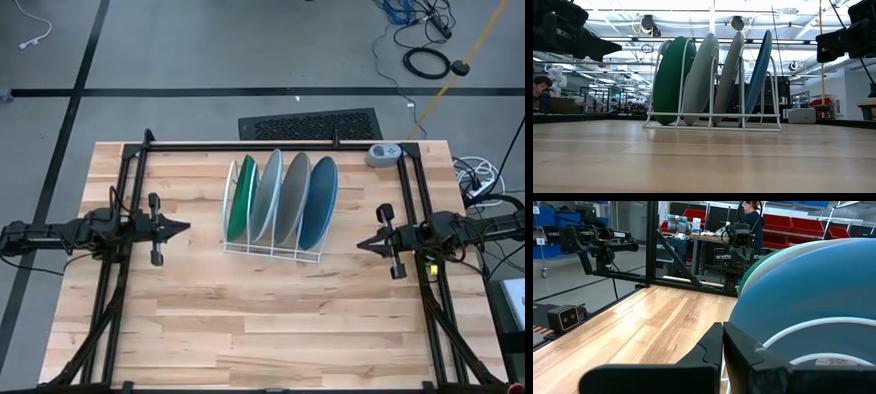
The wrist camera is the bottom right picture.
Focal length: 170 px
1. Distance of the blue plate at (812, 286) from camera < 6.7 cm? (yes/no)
no
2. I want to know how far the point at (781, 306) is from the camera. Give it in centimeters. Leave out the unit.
13.6
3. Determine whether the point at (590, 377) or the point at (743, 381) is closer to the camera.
point at (590, 377)
